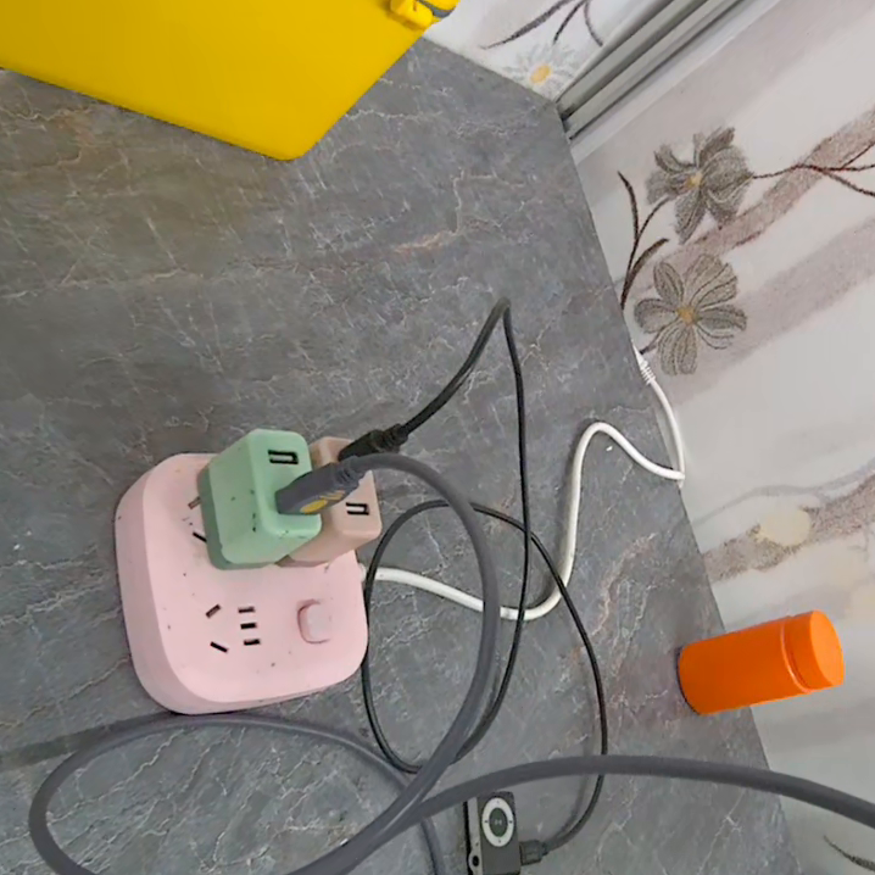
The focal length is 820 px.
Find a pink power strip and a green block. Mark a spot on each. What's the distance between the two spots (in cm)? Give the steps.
Pink power strip: at (235, 636), depth ≈ 32.8 cm
Green block: at (251, 535), depth ≈ 30.5 cm
Gap across the image ≈ 4.0 cm
Depth gap = 32.8 - 30.5 = 2.3 cm
Distance = √(gap across the image² + depth gap²) = √(4.0² + 2.3²) = 4.6 cm
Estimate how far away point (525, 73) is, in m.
0.75
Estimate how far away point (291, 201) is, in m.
0.46
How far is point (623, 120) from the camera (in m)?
0.80
